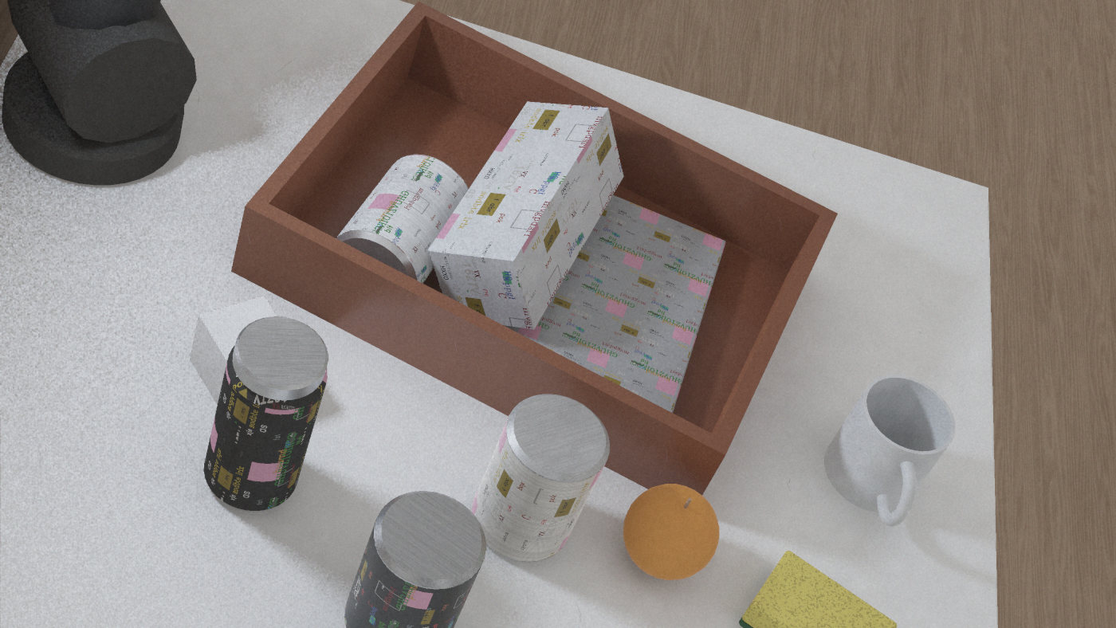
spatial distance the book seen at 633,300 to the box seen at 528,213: 0.4 feet
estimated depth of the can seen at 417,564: 3.8 feet
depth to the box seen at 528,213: 4.6 feet
